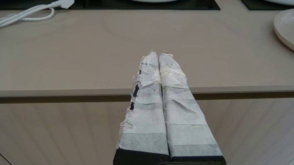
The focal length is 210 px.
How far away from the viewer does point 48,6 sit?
0.496m

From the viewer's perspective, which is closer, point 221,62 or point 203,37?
point 221,62

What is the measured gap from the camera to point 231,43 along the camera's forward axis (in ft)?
1.518

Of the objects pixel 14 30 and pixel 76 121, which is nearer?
pixel 76 121

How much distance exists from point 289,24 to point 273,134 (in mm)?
278

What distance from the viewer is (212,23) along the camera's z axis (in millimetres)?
513

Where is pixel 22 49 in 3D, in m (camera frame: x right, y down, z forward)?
(-0.258, -0.069, 0.419)

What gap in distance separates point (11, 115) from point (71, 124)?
0.113 meters

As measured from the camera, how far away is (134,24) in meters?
0.493

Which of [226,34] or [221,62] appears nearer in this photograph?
[221,62]

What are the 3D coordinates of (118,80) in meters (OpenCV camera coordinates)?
(-0.050, -0.004, 0.375)

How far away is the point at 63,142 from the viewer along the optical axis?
487mm

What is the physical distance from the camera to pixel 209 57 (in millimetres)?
428

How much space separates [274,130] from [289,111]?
0.076 meters

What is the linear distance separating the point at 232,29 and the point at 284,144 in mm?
341

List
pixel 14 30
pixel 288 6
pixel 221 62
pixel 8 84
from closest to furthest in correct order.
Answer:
pixel 8 84, pixel 221 62, pixel 14 30, pixel 288 6

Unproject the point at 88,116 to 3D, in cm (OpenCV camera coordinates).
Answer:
(-11.6, 6.7, 41.2)

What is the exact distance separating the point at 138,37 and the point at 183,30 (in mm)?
108

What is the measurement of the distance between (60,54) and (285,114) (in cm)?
48.5

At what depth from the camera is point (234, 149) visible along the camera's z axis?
22.37 inches

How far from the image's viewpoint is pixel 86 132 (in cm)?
45.5

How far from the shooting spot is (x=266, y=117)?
0.454 metres

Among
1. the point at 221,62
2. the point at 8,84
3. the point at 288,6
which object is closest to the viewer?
the point at 8,84
